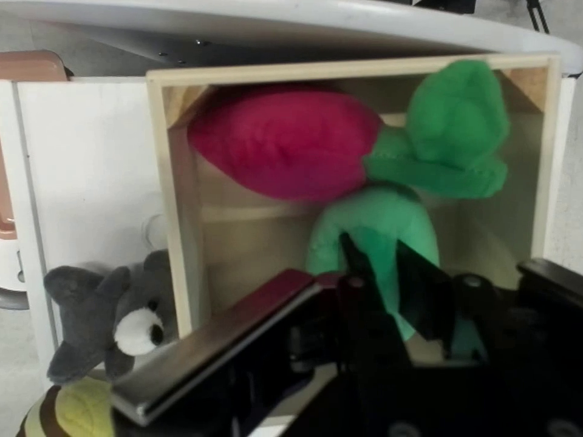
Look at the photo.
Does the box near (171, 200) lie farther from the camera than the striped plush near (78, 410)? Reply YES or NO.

NO

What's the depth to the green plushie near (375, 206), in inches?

6.5in, roughly.

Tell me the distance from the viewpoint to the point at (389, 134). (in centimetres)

I'd say 15.7cm.

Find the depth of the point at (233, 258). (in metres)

0.223m, roughly.

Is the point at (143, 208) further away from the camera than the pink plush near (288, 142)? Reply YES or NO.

YES

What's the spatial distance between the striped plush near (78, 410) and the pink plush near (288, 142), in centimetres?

It's about 14.5cm.

